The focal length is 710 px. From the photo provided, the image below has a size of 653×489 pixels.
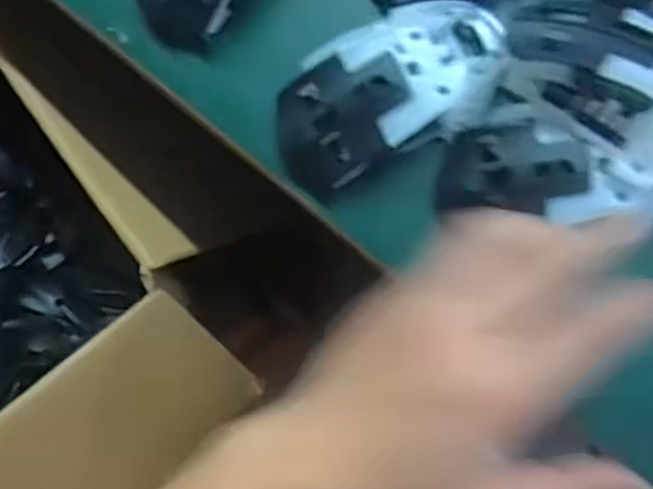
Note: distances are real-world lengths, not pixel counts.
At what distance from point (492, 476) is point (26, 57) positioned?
1.331ft

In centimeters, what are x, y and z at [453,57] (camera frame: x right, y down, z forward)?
(6.0, -8.8, 36.2)

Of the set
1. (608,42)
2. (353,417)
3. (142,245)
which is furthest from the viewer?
(142,245)

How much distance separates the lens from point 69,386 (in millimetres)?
462

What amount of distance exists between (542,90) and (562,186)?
0.04 m

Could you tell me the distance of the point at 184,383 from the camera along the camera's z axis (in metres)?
0.48

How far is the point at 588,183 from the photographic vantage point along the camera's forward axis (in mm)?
336

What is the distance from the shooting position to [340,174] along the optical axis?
1.181 feet

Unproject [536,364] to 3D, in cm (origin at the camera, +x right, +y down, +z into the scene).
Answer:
(7.9, 4.6, 26.7)

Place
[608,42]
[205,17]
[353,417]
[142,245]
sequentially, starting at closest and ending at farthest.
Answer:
[353,417], [608,42], [205,17], [142,245]

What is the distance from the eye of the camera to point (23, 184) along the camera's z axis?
24.65 inches

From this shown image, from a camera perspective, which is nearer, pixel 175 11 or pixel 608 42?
pixel 608 42

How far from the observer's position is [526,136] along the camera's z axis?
346mm

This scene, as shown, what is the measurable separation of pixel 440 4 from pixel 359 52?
0.169 ft

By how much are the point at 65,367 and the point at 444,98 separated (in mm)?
293

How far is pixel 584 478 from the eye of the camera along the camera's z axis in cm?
27.5

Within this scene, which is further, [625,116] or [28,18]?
[28,18]

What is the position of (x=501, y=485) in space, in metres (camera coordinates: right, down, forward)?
(0.068, 0.093, 0.268)

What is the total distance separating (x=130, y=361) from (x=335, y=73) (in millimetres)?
239

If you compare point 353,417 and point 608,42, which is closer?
point 353,417

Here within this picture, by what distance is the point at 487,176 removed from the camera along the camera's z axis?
0.35 meters

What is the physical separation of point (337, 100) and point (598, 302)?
6.00 inches

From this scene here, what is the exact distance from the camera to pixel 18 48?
0.49 meters
